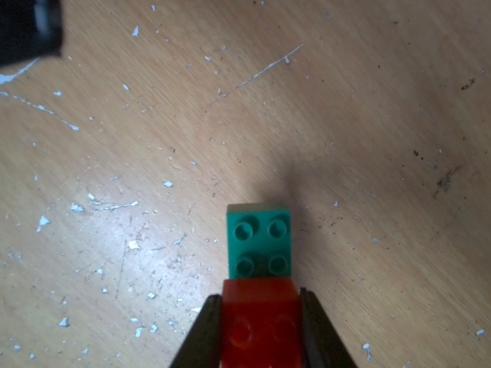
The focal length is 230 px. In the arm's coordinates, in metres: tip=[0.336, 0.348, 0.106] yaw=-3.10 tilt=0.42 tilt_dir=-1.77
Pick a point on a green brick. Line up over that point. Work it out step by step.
Green brick: pixel (257, 241)
Going straight down, the gripper lands at: (252, 307)
Offset right in the image: about 0.004 m
Offset up in the image: about 0.022 m
Image right, in the arm's axes = (cos(yaw), sin(yaw)) = (cos(-3.10), sin(-3.10)) = (-0.999, -0.042)
Image up, in the arm's axes = (-sin(yaw), cos(yaw)) = (0.042, -0.999)
Move = offset right * image right + offset up * image up = 0.004 * (-0.999, -0.042) + 0.022 * (0.042, -0.999) = (-0.003, -0.022) m
New position = tip + move = (0.336, 0.348) + (-0.003, -0.022) = (0.333, 0.326) m
Length of the move = sqrt((-0.003)^2 + (-0.022)^2) = 0.022 m
Lined up to begin with (within 0.02 m)? 0.022 >= 0.02, so no
